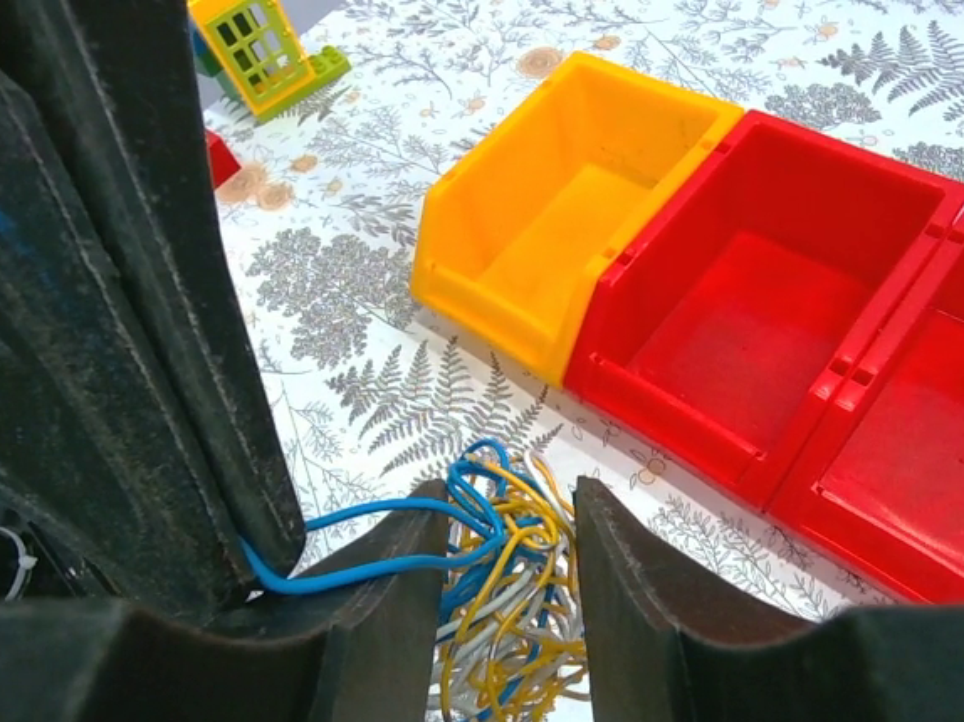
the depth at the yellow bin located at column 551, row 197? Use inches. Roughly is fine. 18 inches
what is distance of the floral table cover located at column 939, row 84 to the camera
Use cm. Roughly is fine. 45 centimetres
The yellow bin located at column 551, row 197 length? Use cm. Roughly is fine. 18 centimetres
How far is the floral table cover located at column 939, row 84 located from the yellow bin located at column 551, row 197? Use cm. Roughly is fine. 28 centimetres
